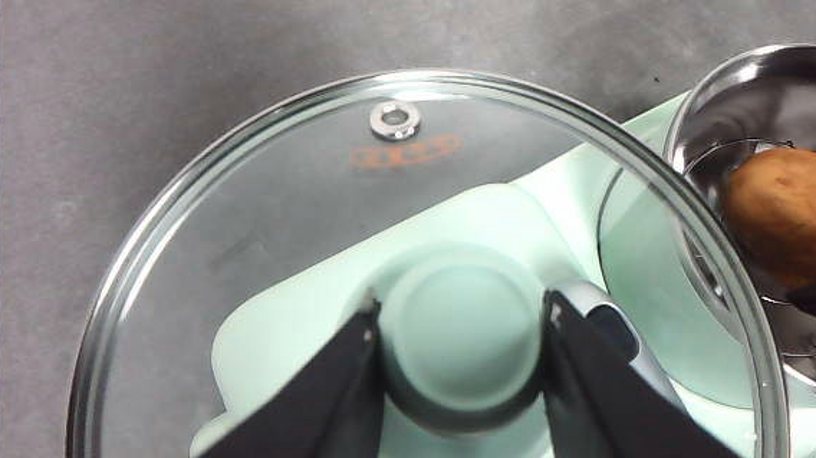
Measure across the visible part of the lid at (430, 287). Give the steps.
Physical size: about 15.1 cm
Edge pixels: (102, 287), (750, 287)
Size in pixels = 750 - 102 = 648 px
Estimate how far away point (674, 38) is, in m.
0.47
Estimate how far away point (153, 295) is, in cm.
15.0
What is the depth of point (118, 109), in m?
0.39
